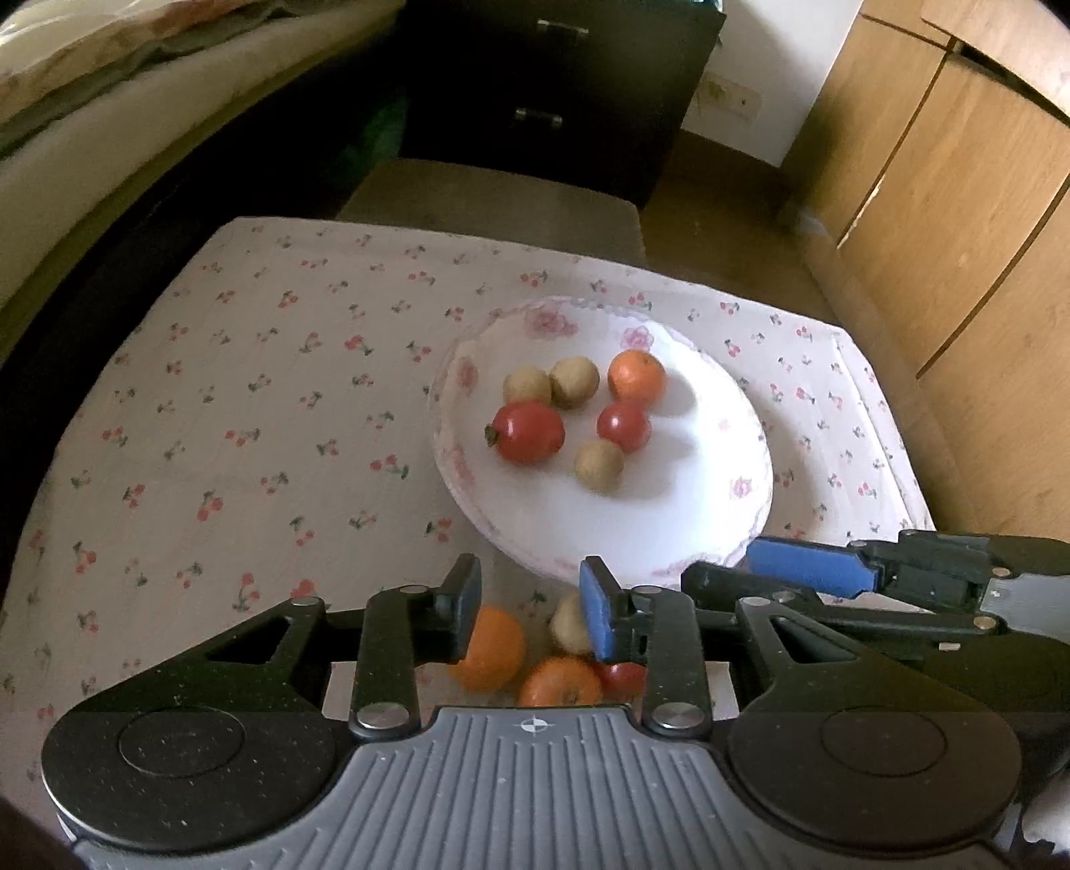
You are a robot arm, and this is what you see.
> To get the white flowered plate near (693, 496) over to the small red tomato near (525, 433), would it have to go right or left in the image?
left
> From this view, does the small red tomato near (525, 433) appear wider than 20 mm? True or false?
true
